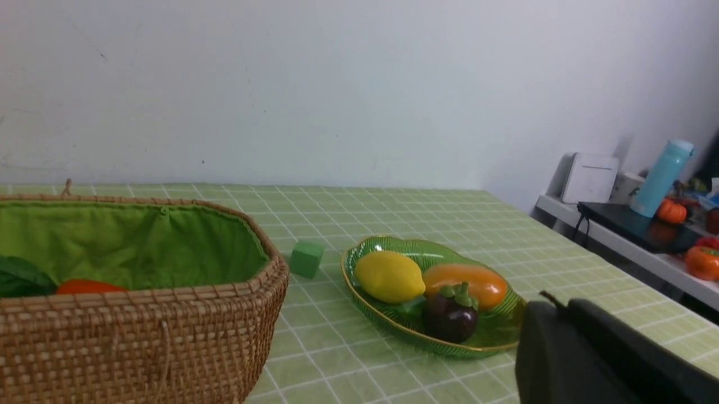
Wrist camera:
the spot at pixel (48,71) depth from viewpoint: 25.5 inches
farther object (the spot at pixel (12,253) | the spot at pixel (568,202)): The spot at pixel (568,202)
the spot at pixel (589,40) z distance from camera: 45.9 inches
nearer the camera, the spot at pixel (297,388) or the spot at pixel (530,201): The spot at pixel (297,388)
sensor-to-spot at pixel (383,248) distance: 28.7 inches
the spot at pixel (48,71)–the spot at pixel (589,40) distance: 42.3 inches
